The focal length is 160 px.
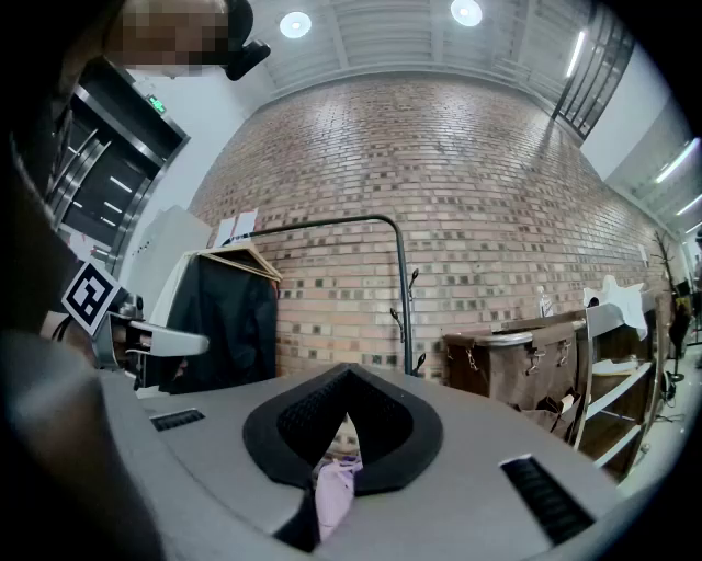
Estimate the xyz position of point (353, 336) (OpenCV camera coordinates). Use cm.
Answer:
(1.0, 27.2, 76.7)

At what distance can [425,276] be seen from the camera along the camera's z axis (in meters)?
0.778

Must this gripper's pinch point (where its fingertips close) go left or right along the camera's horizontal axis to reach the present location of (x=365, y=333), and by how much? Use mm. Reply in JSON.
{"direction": "right", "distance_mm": 74}

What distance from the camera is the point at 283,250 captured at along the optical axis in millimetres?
987

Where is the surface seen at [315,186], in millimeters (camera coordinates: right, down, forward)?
(-260, -670, 1089)

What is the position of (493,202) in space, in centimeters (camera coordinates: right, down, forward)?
(89.3, -49.3, 80.6)

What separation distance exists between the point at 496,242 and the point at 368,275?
2.467 ft

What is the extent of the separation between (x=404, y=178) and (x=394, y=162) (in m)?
0.179

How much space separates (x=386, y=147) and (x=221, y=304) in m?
1.506

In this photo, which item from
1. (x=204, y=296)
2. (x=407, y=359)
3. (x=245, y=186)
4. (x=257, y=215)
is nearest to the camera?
(x=407, y=359)

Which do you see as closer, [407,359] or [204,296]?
[407,359]

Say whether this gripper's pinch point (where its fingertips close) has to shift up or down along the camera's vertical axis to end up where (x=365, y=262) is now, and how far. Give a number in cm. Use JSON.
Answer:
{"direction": "up", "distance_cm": 14.4}

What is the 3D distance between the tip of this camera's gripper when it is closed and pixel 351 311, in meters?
0.704

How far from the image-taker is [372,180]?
1.007 meters

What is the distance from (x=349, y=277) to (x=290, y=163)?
3.982 feet

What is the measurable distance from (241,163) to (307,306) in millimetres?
1918

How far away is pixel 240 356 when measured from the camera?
646 mm

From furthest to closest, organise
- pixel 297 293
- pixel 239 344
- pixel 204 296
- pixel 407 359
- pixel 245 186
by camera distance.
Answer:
pixel 245 186 > pixel 297 293 > pixel 239 344 > pixel 204 296 > pixel 407 359

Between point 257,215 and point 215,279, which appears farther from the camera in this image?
point 257,215

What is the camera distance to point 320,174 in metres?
1.117

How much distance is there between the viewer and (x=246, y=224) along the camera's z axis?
113.4 cm

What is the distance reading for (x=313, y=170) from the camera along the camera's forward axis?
1.151m

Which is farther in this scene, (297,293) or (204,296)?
(297,293)

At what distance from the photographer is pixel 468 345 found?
38.8 centimetres

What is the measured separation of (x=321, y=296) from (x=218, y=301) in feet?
1.625

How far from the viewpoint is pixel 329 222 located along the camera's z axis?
2.369ft

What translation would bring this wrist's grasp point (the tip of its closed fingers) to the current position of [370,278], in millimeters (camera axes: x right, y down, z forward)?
(100, -58, 723)
